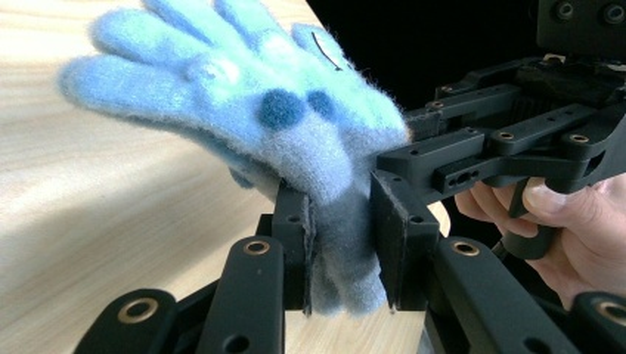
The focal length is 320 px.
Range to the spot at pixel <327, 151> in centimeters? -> around 8.7cm
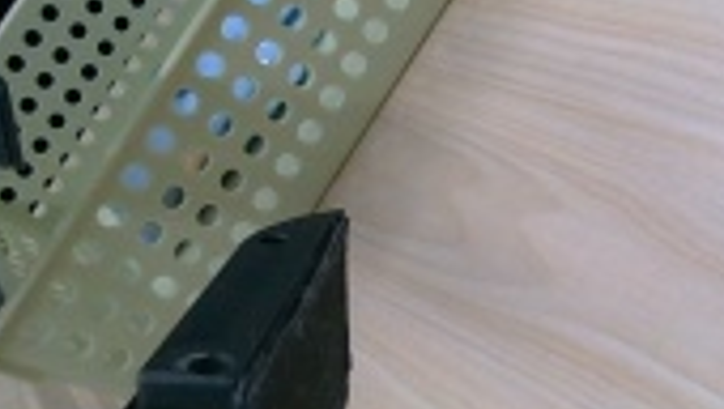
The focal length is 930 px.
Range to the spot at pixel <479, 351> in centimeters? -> around 27.1cm
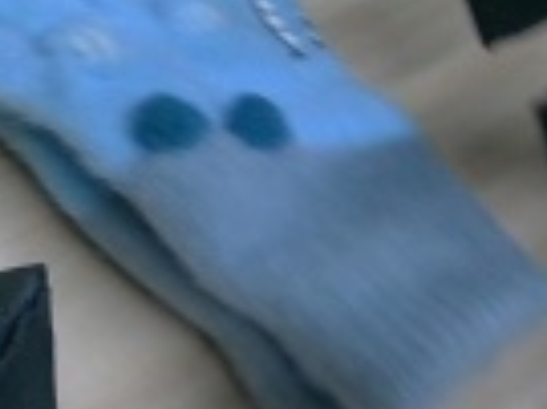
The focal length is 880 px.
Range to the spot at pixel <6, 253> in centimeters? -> around 15.4cm
